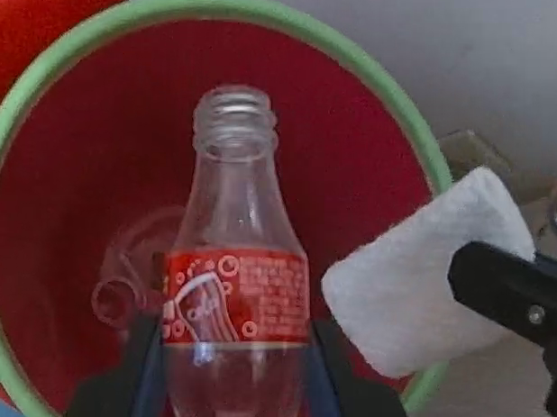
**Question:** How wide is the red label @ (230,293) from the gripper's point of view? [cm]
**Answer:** Looks like 1.9 centimeters.

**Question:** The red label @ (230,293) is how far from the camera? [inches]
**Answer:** 4.2 inches or so.

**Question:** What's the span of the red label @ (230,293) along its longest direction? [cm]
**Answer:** 3.0 centimeters or so.

